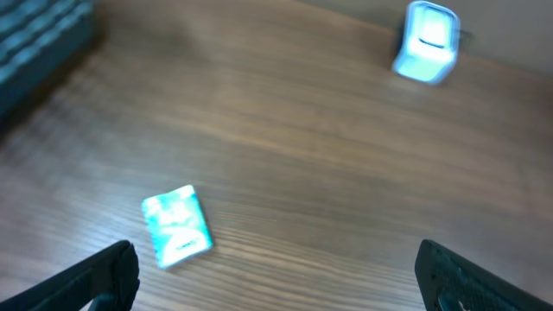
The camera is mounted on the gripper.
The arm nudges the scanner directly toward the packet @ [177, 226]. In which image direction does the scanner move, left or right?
left

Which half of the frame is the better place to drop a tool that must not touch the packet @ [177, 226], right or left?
right

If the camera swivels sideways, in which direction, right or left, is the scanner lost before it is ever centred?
left

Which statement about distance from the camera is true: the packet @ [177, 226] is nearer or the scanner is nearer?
the packet is nearer

